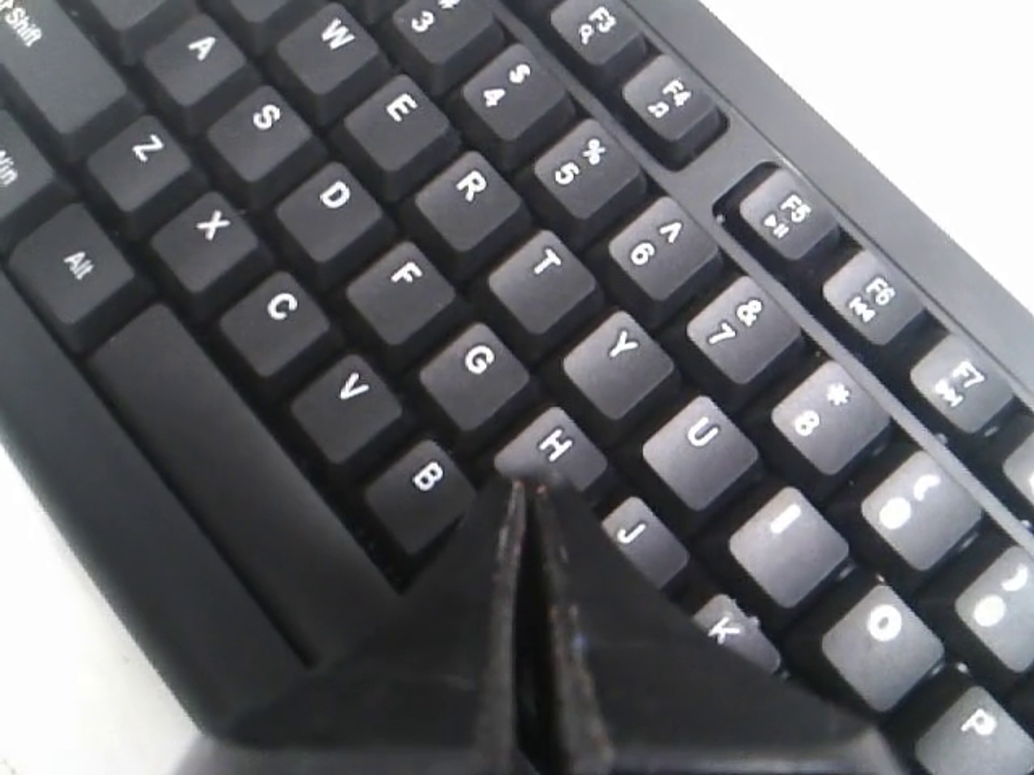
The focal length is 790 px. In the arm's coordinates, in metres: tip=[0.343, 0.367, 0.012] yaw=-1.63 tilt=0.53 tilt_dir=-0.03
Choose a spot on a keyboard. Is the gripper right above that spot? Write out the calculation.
Keyboard: at (357, 259)
Going straight down, the gripper lands at: (525, 575)
Gap right in the picture: about -0.029 m
Gap up in the picture: about 0.051 m
Picture right, in the arm's axes = (cos(yaw), sin(yaw)) = (cos(-1.63), sin(-1.63)) = (-0.059, -0.998)
Picture up, in the arm's axes = (-sin(yaw), cos(yaw)) = (0.998, -0.059)
Move = gap right * picture right + gap up * picture up = -0.029 * (-0.059, -0.998) + 0.051 * (0.998, -0.059) = (0.053, 0.026) m
Goal = tip + move = (0.343, 0.367) + (0.053, 0.026) = (0.396, 0.393) m
Length of the move = sqrt(0.053^2 + 0.026^2) = 0.059 m
Lined up (within 0.02 m)? 0.059 >= 0.02, so no
